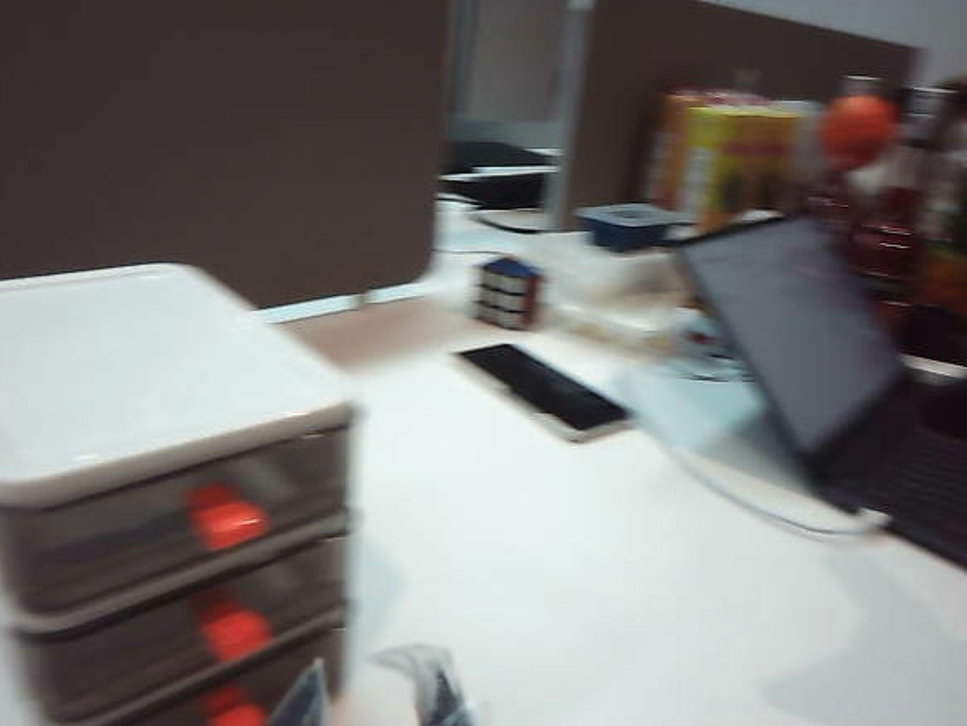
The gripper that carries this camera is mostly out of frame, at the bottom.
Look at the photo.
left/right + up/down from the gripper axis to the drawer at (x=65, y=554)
Left: 11.4 centimeters; down: 7.9 centimeters
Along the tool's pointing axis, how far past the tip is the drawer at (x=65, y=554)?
11.8 centimeters
